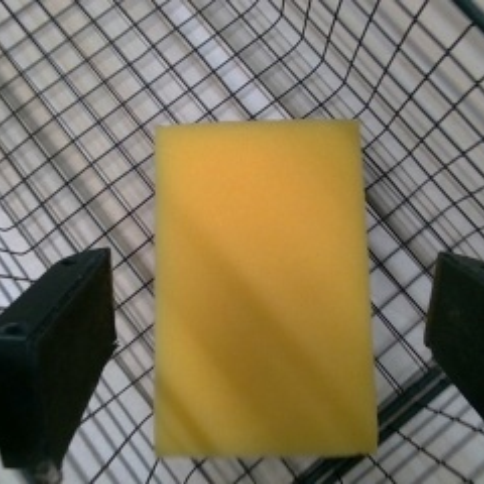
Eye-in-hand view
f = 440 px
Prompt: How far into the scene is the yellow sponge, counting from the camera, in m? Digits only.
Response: 0.138

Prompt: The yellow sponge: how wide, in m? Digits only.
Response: 0.067

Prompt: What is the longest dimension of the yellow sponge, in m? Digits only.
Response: 0.105

